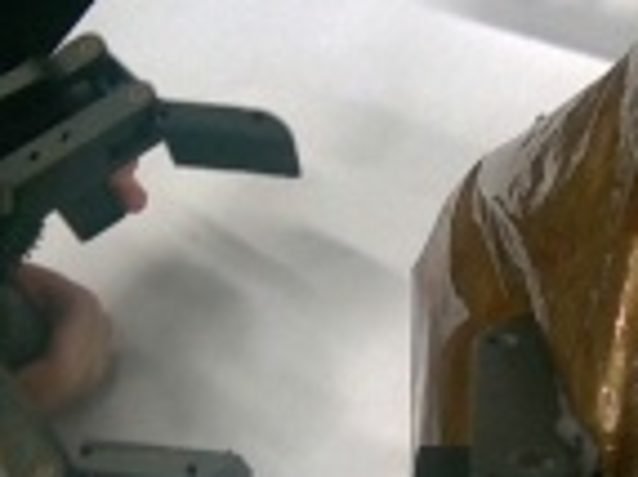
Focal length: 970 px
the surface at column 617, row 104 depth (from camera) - 0.094m
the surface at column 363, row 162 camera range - 0.341m
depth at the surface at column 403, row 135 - 0.334m
